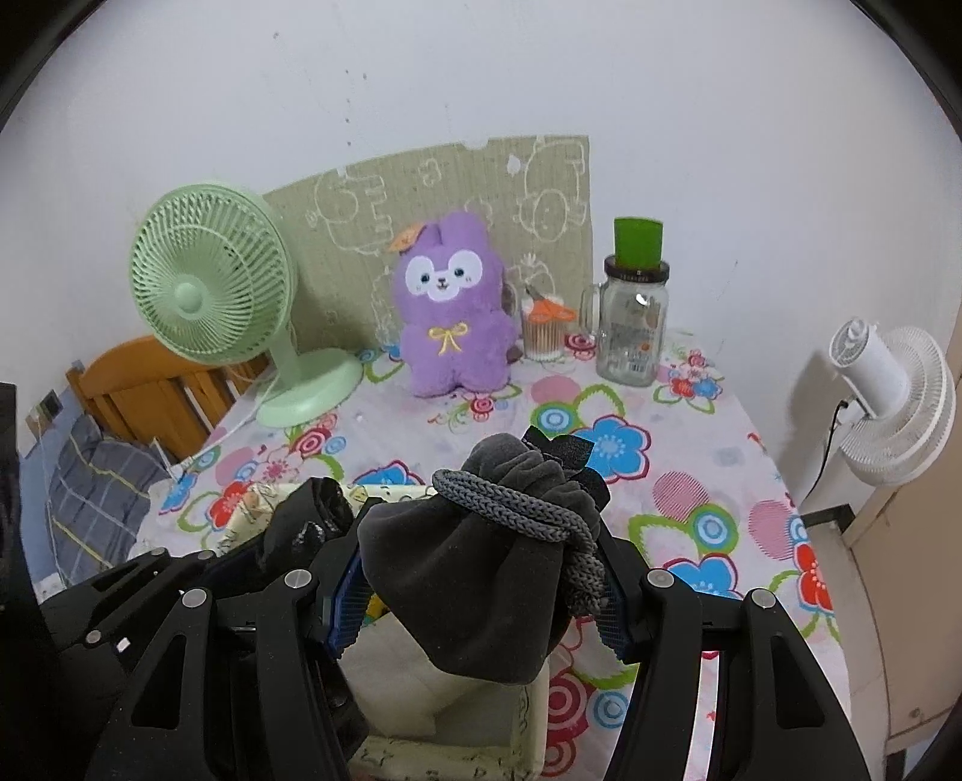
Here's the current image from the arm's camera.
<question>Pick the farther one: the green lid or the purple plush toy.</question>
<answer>The purple plush toy is farther.</answer>
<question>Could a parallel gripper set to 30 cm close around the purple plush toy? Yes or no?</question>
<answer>yes</answer>
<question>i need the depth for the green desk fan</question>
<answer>Estimated at 26.3 cm.</answer>
